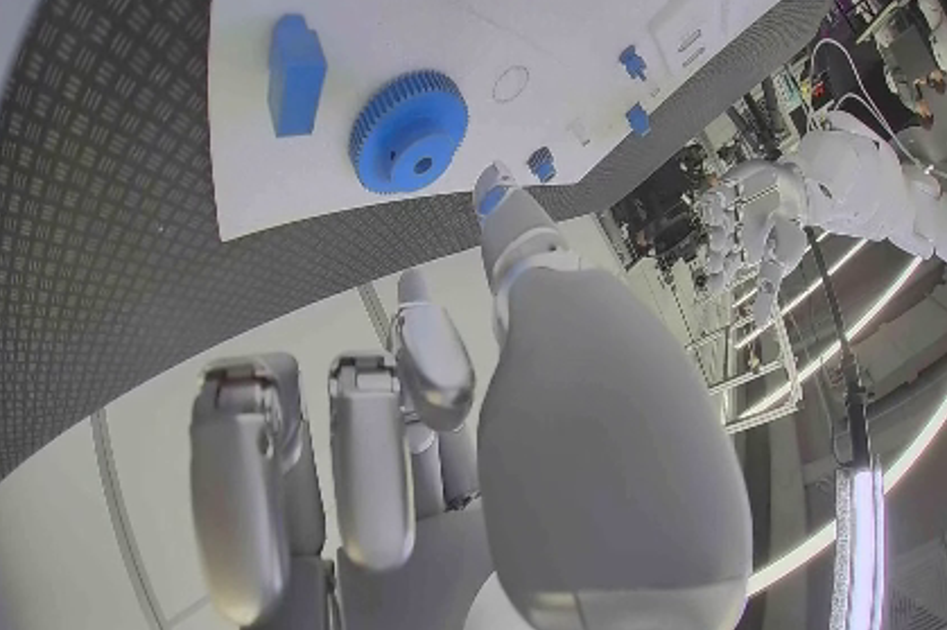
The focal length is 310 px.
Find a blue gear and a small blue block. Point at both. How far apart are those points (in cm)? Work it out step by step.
Blue gear: at (414, 125), depth ~ 12.8 cm
Small blue block: at (299, 66), depth ~ 6.1 cm
Gap across the image ~ 2.5 cm
Depth gap = 12.8 - 6.1 = 6.7 cm
Straight-line distance = sqrt(gap across the image**2 + depth gap**2) = sqrt(2.5**2 + 6.7**2) = 7.2 cm
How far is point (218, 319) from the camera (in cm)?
17.2
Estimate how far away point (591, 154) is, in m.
0.342
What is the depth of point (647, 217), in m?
1.874
